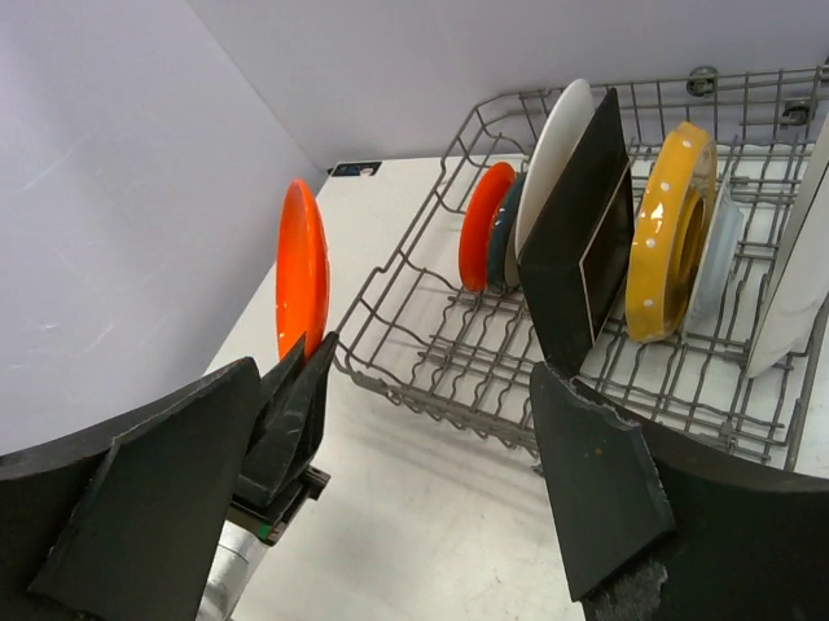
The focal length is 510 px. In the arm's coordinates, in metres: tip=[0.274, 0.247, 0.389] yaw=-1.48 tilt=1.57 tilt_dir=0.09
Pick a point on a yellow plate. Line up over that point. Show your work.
Yellow plate: at (678, 201)
Going straight down, the gripper lands at: (613, 595)
Offset right in the image ≈ 0.128 m
Offset up in the image ≈ 0.219 m
Image right, in the arm's axes = (cos(yaw), sin(yaw)) = (cos(-1.48), sin(-1.48)) = (0.091, -0.996)
Image up, in the arm's axes = (-sin(yaw), cos(yaw)) = (0.996, 0.091)
Move = offset right × image right + offset up × image up = 0.128 × (0.091, -0.996) + 0.219 × (0.996, 0.091) = (0.230, -0.108) m
Target = tip + move = (0.274, 0.247) + (0.230, -0.108) = (0.504, 0.139) m
Length of the move = √(0.230² + (-0.108)²) = 0.254 m
Lined up to begin with (within 0.02 m)? 0.254 ≥ 0.02, so no
